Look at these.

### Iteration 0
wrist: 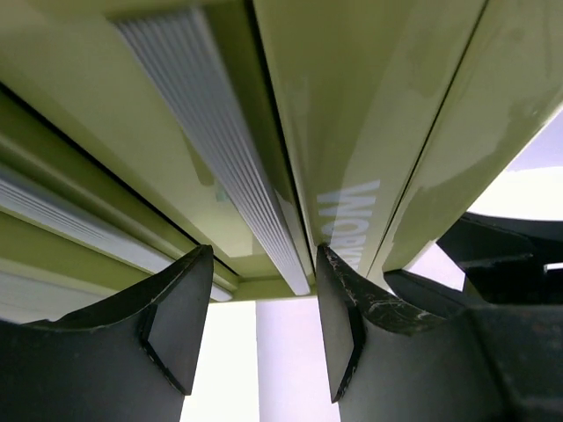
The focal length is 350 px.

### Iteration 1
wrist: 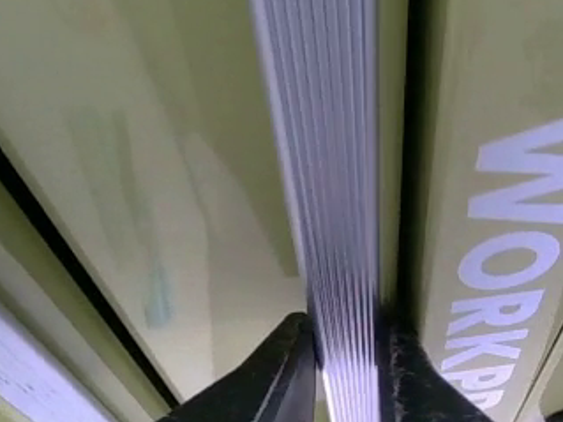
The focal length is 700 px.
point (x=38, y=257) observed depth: 12.1 centimeters.
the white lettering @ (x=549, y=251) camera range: 10.9 centimeters.
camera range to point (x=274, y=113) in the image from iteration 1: 8.9 centimeters.
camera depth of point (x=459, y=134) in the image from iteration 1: 8.5 centimeters.
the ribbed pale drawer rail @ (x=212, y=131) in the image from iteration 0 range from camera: 7.1 centimeters.
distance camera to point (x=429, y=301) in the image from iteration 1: 11.9 centimeters.
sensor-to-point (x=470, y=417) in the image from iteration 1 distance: 8.6 centimeters.
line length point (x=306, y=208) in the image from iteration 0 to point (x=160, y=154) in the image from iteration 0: 4.7 centimeters.
